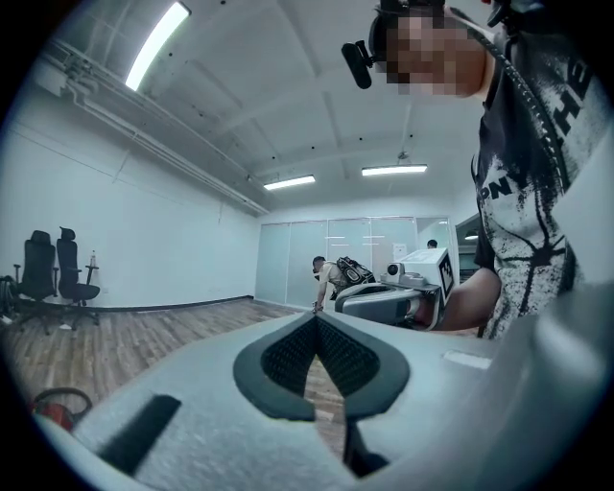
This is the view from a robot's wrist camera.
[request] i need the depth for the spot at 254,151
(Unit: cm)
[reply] 301.5cm
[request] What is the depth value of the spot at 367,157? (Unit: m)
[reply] 2.890m
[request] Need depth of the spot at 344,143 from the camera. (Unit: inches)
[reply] 105.7in
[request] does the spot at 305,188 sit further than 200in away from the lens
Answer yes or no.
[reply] No
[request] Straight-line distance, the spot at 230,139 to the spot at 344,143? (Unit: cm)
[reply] 253.5cm
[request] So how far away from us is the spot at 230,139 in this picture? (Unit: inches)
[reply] 101.9in
